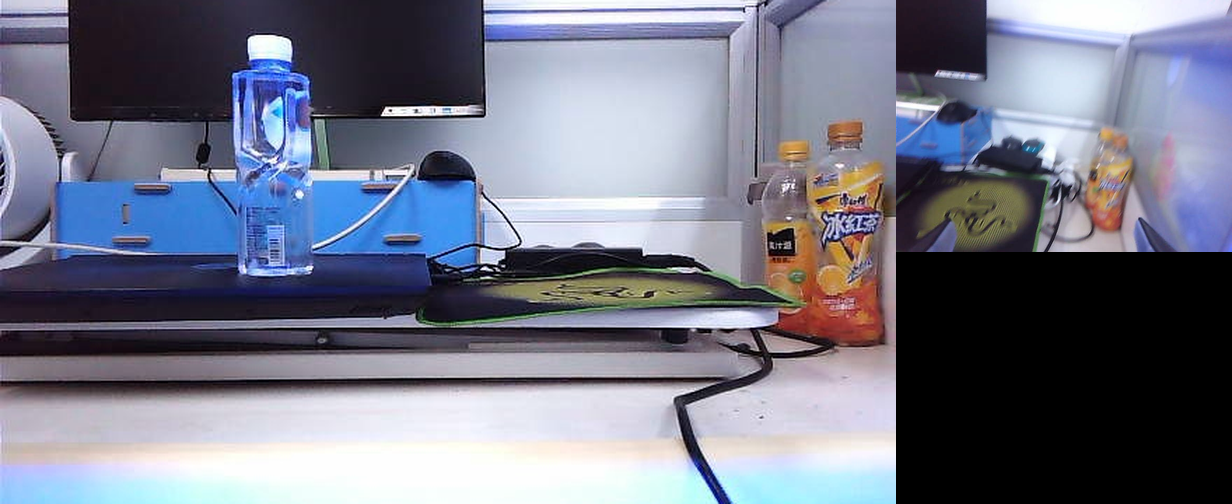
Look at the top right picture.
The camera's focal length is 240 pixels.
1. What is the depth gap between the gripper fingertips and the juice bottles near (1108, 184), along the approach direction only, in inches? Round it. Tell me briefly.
About 12 inches.
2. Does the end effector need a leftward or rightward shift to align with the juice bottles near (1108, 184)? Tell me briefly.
Confirmed: right.
